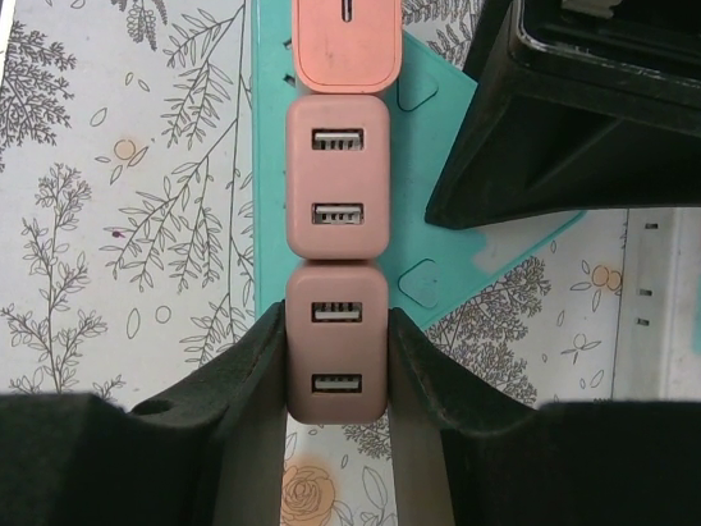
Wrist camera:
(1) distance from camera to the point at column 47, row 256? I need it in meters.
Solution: 0.180 m
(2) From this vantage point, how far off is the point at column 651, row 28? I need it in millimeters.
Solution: 90 mm
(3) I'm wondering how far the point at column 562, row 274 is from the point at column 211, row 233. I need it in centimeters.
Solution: 15.4 cm
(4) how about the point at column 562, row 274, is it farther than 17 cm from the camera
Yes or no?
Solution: yes
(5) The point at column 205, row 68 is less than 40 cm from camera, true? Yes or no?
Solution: yes
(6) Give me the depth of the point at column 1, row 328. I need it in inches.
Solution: 7.0 in
